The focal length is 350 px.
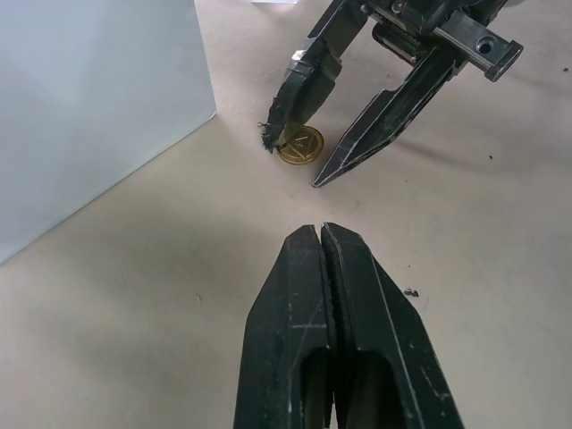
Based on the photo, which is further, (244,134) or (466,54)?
(244,134)

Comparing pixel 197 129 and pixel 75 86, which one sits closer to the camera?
pixel 75 86

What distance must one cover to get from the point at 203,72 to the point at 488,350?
163 mm

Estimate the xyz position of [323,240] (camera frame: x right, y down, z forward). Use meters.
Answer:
(0.009, 0.006, 0.088)

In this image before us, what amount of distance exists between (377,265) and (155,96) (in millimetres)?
113

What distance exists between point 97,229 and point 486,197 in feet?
0.586

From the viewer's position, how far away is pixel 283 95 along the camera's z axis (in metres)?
0.162

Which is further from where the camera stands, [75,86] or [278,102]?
[278,102]

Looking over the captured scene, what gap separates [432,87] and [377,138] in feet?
0.094

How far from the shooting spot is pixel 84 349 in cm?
13.0

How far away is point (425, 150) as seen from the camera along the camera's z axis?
0.581ft

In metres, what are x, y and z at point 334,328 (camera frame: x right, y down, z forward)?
(0.009, 0.020, 0.061)

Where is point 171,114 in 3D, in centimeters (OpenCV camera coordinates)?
(-5.0, -4.4, 15.6)

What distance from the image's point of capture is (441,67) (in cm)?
13.6

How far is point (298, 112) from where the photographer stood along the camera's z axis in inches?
6.54

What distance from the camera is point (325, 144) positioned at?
0.602 feet

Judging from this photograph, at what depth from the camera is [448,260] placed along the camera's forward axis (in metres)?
0.154

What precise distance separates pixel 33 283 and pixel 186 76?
0.106 metres

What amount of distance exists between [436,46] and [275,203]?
0.297 feet

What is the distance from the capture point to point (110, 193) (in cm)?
16.1

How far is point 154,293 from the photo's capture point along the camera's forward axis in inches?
5.52
